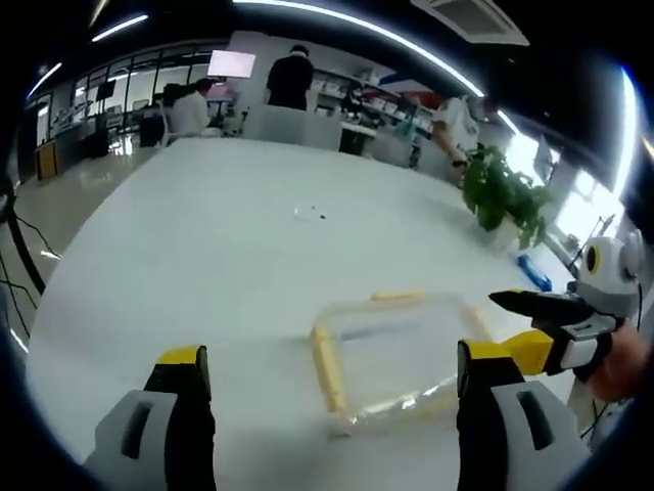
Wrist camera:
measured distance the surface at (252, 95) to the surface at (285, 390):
447.6 centimetres
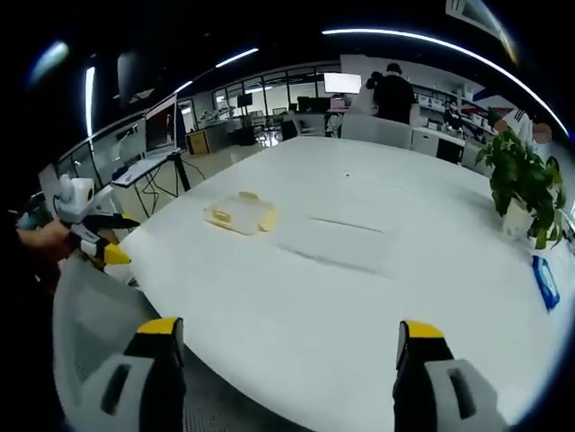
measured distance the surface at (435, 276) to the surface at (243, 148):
472.7 centimetres
